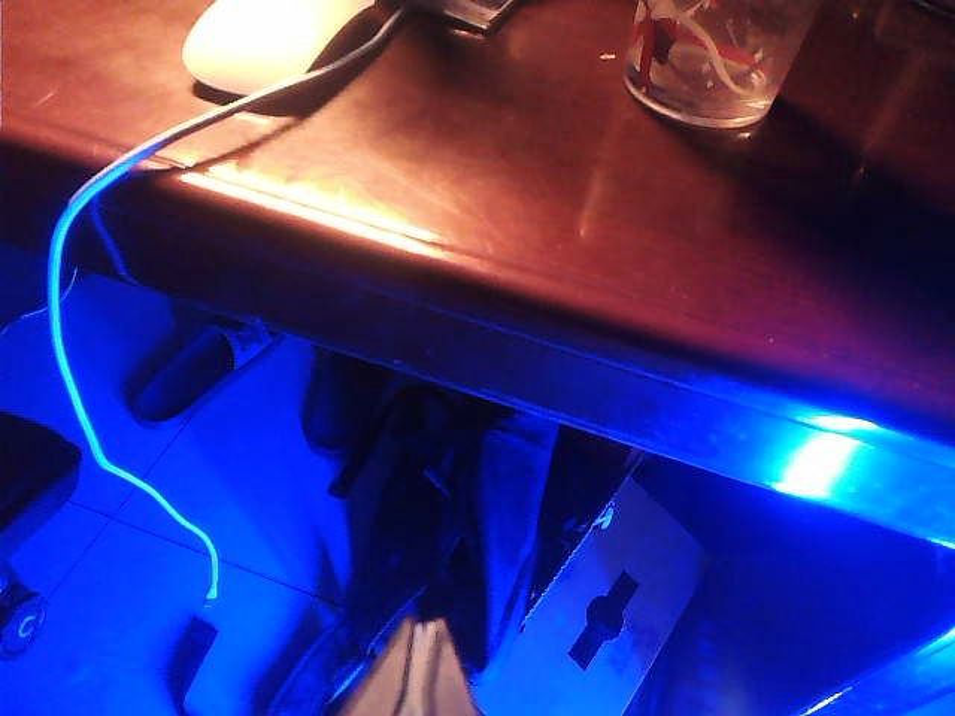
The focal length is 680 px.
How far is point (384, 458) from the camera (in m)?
1.073
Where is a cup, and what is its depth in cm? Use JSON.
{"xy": [708, 60], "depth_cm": 29.4}
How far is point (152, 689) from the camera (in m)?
0.834
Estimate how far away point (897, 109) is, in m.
0.351
